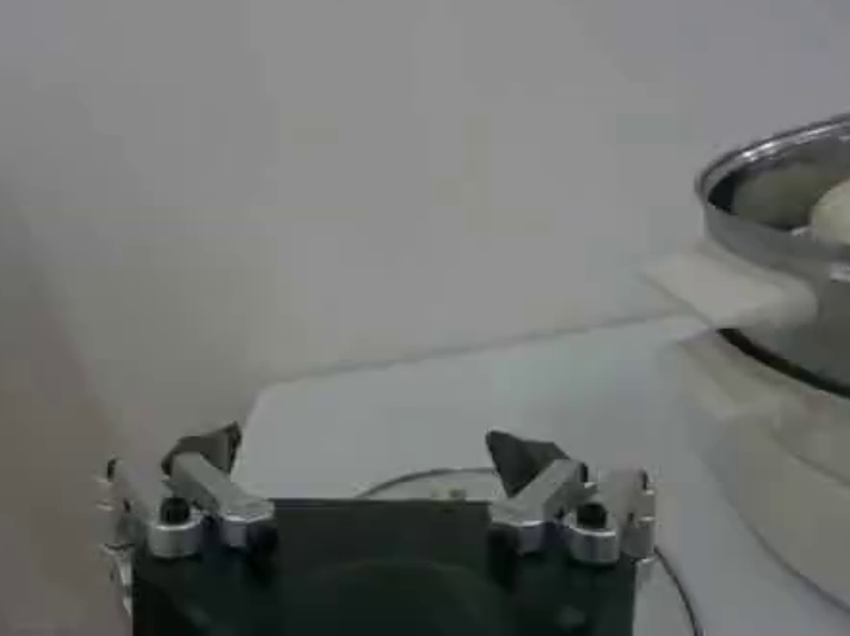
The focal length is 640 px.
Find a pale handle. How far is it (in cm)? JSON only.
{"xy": [743, 296], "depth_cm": 29.8}
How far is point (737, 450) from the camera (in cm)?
39.4
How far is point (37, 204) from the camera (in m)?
0.742
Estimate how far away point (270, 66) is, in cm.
64.5
